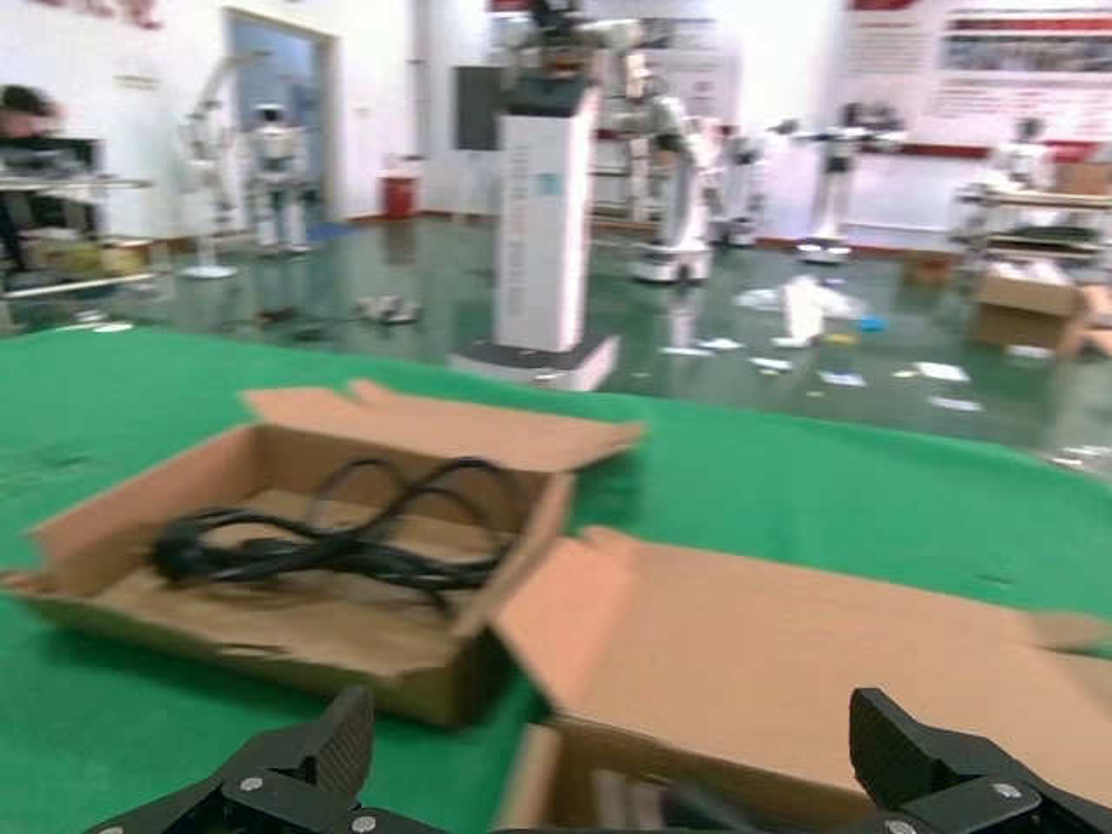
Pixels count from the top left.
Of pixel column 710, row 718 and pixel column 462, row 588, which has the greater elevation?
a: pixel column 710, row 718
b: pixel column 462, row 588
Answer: a
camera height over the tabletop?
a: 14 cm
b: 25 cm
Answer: b
